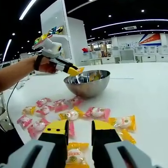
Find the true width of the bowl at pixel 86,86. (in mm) ~158 millimeters
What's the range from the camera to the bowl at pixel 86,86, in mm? ~298 millimeters
